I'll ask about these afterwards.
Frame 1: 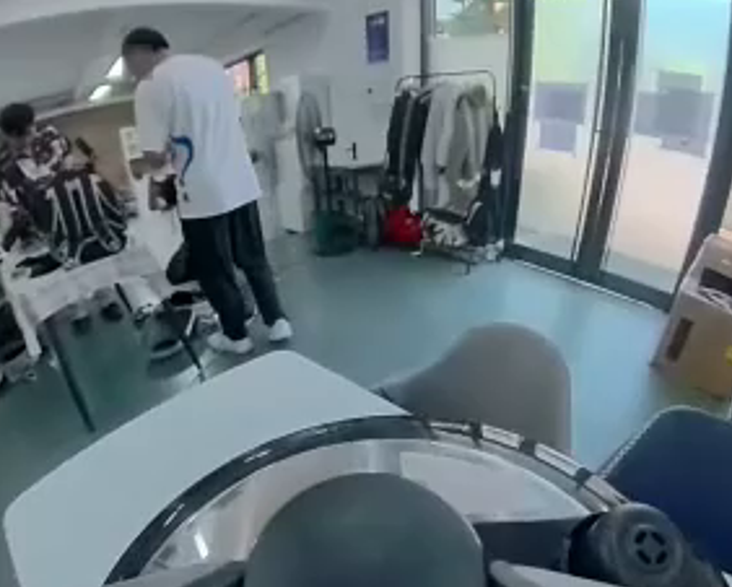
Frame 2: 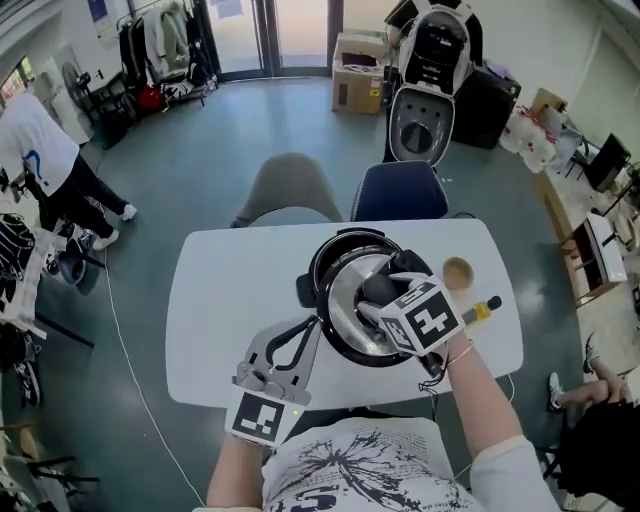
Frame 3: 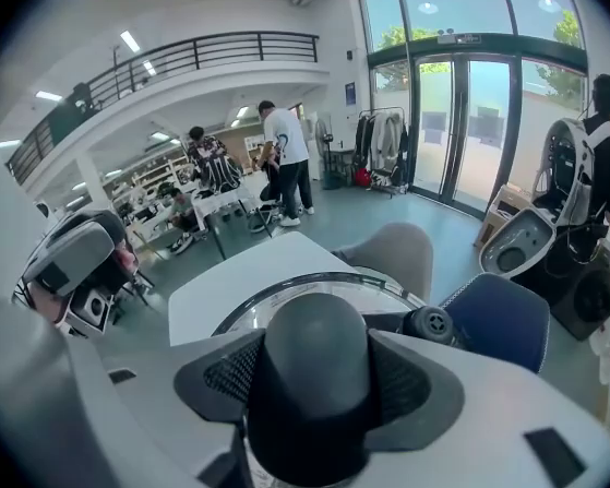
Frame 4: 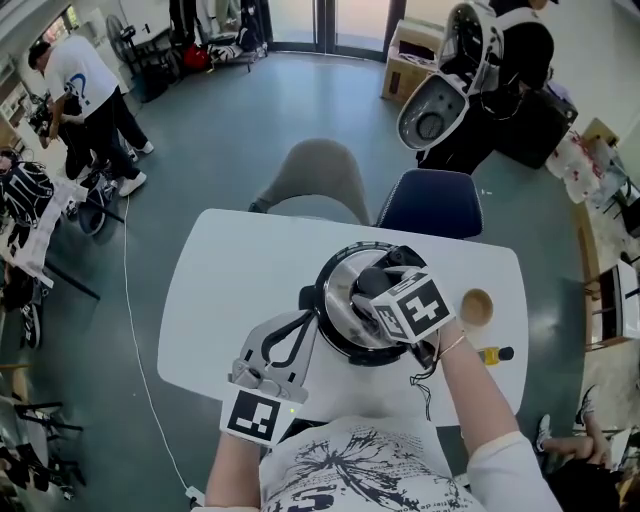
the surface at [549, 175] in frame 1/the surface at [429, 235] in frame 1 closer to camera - the surface at [549, 175] in frame 1
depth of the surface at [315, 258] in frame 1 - 4.43 m
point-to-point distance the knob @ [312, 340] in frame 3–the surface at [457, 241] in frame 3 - 2.82 m
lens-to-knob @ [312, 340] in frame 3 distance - 0.09 m
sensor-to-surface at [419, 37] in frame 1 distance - 4.04 m
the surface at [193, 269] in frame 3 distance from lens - 2.24 m
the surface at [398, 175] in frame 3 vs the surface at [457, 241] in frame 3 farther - the surface at [398, 175] in frame 3
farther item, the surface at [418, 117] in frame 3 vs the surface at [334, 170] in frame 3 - the surface at [334, 170] in frame 3
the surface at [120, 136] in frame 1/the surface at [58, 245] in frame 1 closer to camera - the surface at [58, 245] in frame 1
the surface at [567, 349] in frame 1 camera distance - 2.57 m
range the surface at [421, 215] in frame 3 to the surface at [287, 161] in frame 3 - 2.45 m
